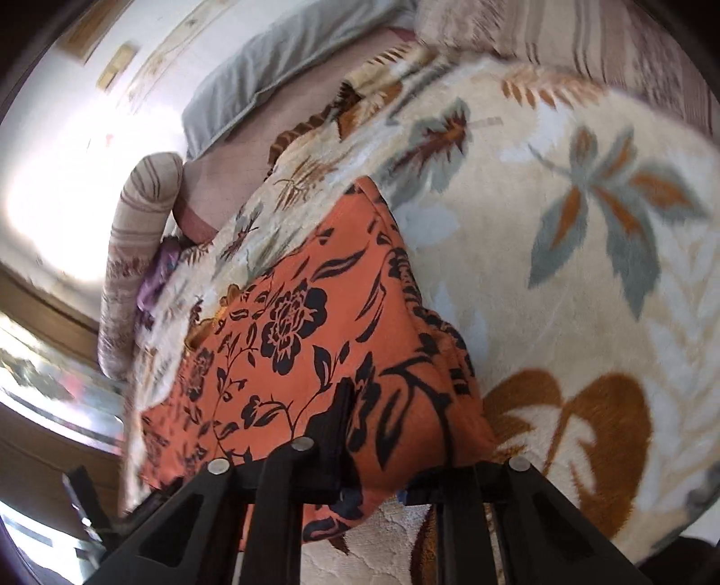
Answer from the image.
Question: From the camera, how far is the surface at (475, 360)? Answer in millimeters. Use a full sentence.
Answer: Looking through the camera, the surface at (475, 360) is about 134mm away.

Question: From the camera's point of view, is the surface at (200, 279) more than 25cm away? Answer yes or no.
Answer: yes

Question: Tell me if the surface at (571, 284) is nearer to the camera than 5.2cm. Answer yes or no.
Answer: no

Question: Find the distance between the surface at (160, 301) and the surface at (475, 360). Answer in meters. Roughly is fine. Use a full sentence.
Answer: distance from the surface at (160, 301) to the surface at (475, 360) is roughly 0.80m

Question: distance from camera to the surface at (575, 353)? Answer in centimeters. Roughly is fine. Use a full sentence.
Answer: The estimated depth of the surface at (575, 353) from the camera is 10cm.

